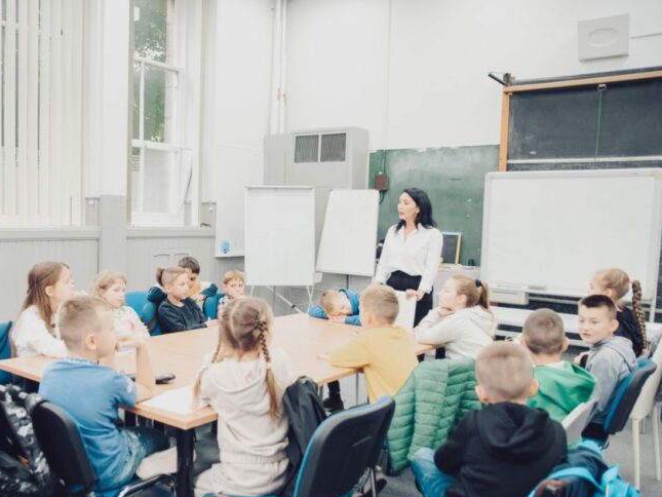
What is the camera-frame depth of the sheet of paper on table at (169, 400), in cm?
222.9
